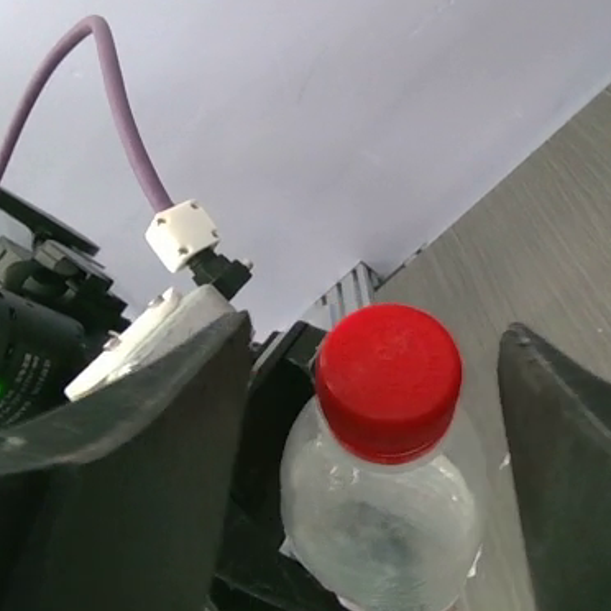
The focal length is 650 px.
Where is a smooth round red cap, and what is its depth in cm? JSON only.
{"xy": [390, 360], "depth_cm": 13.5}
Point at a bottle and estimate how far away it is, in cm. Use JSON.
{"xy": [383, 457], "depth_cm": 13.5}
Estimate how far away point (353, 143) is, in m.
0.766
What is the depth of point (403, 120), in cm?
75.5
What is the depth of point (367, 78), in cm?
72.4
